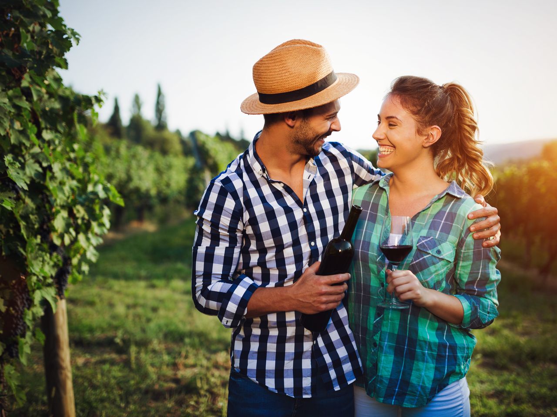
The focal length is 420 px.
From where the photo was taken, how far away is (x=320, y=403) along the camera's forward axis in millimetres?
2049

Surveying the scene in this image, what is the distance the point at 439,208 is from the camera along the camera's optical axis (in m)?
2.04

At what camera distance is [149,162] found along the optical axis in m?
21.1

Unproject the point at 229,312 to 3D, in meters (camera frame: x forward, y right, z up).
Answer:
(1.89, -0.22, -0.47)

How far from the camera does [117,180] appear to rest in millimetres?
18109

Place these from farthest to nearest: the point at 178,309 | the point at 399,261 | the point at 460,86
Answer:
the point at 178,309, the point at 460,86, the point at 399,261

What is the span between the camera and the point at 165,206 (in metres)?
25.3

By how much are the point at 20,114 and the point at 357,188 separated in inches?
86.8

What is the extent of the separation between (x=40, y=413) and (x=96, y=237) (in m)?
1.77

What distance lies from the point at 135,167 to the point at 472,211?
1890 cm

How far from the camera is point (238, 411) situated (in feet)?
6.73

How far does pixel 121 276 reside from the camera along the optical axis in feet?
33.1

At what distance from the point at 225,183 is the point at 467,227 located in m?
1.17

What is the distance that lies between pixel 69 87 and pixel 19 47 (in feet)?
1.89

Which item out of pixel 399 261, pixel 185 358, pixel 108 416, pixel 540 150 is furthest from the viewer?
pixel 540 150

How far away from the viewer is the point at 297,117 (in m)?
2.13

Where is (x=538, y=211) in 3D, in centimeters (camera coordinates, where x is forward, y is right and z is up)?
(1188, 740, -9)

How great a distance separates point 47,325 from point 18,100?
1.88 metres

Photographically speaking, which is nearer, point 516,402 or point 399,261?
point 399,261

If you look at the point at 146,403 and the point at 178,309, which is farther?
the point at 178,309

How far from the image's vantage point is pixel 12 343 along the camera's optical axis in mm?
2764

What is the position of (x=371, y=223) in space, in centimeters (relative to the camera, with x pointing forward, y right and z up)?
(216, 48, -8)

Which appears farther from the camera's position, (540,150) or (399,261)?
(540,150)
